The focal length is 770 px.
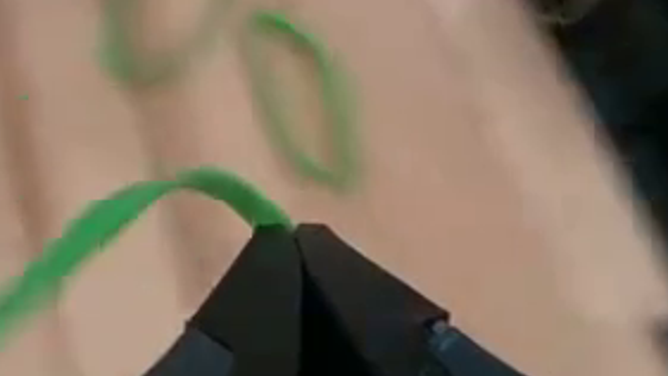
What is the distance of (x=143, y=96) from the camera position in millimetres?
285

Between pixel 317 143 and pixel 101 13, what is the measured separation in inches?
3.94

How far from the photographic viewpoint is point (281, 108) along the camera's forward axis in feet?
0.98

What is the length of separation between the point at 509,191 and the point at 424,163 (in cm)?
3.5

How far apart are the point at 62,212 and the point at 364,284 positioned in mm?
199

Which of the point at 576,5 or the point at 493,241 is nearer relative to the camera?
the point at 493,241

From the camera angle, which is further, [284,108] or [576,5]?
[576,5]

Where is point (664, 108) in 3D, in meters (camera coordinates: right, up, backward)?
(0.136, 0.034, -0.342)

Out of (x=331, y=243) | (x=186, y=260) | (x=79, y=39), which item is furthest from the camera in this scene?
(x=79, y=39)

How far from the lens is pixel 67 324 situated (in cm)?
24.7

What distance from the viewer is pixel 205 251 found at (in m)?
0.27

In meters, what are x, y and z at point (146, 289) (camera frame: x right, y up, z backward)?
(-0.064, -0.034, -0.258)

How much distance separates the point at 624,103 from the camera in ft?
1.11

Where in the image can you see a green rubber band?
[48, 289]

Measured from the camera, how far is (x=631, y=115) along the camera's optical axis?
33.8 cm

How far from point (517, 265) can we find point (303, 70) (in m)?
0.11

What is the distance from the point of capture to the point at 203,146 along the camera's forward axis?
0.28 meters

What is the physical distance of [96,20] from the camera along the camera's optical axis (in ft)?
0.95
